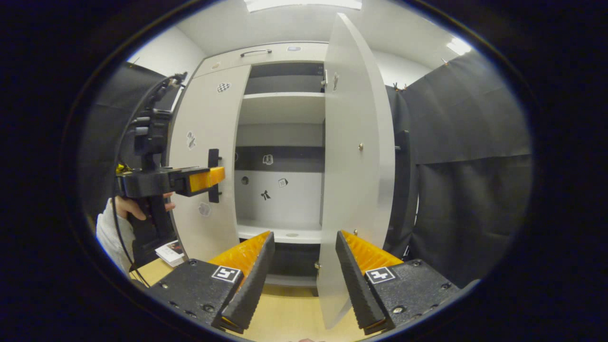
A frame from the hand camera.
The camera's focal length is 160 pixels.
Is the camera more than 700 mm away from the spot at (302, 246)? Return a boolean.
False
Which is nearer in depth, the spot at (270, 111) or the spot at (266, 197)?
spot at (270, 111)
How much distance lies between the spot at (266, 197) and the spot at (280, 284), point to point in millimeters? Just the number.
429
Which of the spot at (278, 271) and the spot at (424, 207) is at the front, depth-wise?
spot at (278, 271)
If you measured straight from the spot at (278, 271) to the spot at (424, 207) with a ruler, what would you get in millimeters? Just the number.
904
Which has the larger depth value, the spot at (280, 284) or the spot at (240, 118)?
spot at (240, 118)
